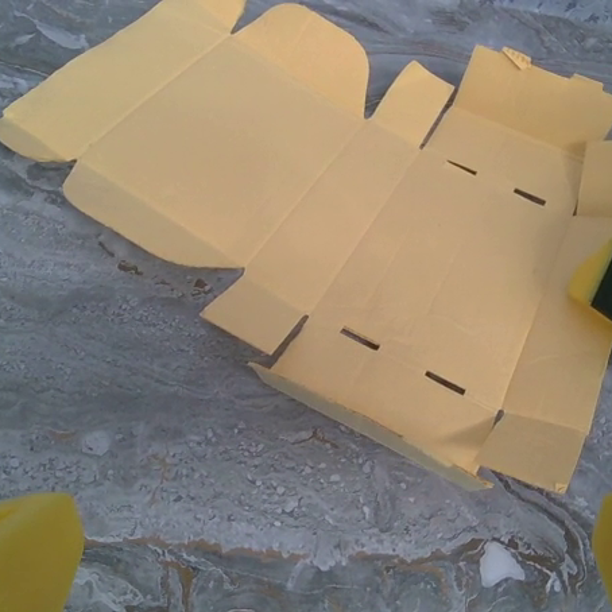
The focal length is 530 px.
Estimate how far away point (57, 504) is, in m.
0.087
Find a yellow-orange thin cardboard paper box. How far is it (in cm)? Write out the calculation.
Location: (224, 148)
Edges: (26, 96), (565, 297)
Span in pixels = sqrt((565 - 26)^2 + (297 - 96)^2) = 575 px
True span ≈ 29.5 cm
Distance = focal length * true span / span in pixels = 530 * 29.5 / 575 = 27.2 cm
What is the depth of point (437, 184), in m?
0.317
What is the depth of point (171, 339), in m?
0.239
